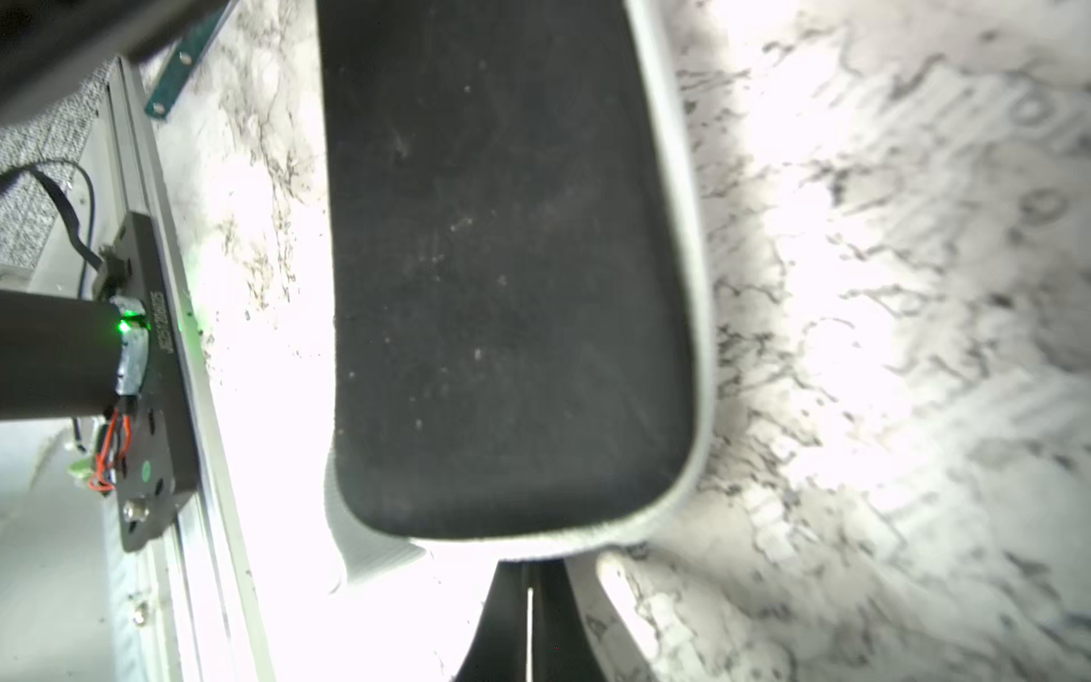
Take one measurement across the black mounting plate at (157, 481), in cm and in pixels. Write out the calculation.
Actual span ~ 16.7 cm
Edge pixels: (155, 236), (157, 536)
Span in the image = sqrt((157 - 155)**2 + (536 - 236)**2) = 300 px
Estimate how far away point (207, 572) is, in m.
0.178
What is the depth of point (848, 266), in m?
0.077
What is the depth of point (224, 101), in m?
0.227
